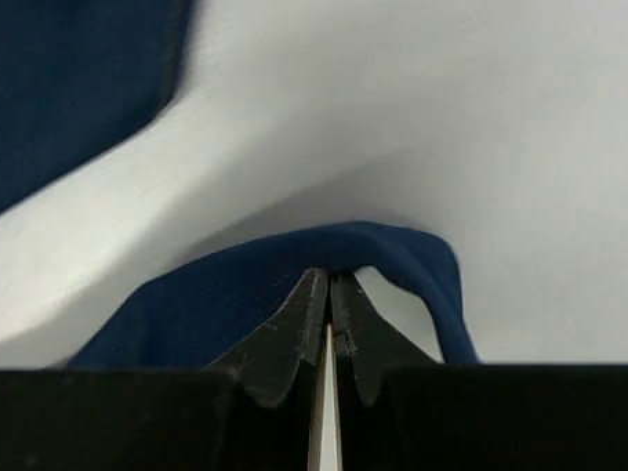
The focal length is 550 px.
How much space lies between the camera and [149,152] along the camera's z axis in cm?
25.7

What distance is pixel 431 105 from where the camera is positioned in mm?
275

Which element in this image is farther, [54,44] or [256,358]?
[54,44]

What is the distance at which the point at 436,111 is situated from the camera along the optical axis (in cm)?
27.6

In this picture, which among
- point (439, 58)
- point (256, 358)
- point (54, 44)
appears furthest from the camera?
point (439, 58)

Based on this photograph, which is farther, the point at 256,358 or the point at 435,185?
the point at 435,185

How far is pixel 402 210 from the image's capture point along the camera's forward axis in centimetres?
28.8

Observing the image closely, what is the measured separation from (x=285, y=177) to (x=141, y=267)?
8.4 centimetres

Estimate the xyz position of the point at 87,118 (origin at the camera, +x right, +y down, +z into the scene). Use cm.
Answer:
(-10.3, -5.3, 24.6)

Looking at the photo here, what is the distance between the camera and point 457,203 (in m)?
0.292

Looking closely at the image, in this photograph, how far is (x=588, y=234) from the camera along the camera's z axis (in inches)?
12.31

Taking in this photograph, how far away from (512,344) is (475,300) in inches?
1.60

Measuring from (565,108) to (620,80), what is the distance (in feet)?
0.120

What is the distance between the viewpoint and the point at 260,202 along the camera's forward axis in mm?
273

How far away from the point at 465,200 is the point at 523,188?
0.114 feet

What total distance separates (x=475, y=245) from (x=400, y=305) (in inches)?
2.13

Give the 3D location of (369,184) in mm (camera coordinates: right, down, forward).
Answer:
(29, -27, 281)

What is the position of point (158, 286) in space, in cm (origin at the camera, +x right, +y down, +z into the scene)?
(-7.5, 2.4, 26.5)

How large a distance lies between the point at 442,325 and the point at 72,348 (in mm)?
188

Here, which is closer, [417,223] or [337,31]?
[337,31]

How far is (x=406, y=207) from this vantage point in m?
0.288

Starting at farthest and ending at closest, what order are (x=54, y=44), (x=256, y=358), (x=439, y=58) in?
1. (x=439, y=58)
2. (x=54, y=44)
3. (x=256, y=358)

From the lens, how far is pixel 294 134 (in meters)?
0.267
